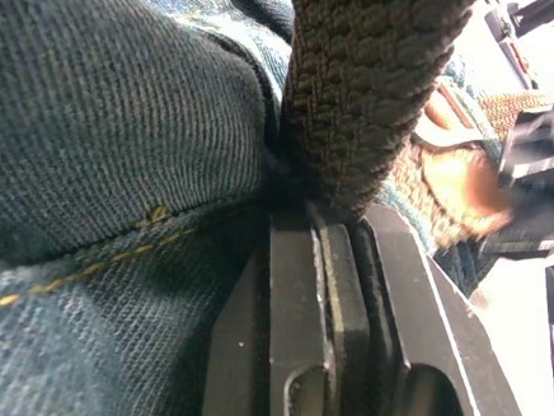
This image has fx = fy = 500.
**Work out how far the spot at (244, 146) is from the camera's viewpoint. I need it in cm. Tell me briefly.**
Approximately 8.1 centimetres.

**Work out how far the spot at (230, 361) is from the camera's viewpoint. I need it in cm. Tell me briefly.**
Approximately 6.0 centimetres.

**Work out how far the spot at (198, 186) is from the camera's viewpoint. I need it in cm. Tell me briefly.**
Approximately 7.9 centimetres.

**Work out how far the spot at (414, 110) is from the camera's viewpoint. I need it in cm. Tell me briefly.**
Approximately 6.1 centimetres.

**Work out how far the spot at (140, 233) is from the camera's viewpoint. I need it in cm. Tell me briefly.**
Approximately 7.6 centimetres.

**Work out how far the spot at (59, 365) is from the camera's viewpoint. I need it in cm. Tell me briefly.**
Approximately 6.2 centimetres.

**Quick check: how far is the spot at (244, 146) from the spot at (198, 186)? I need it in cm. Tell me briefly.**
It's about 1.0 centimetres.

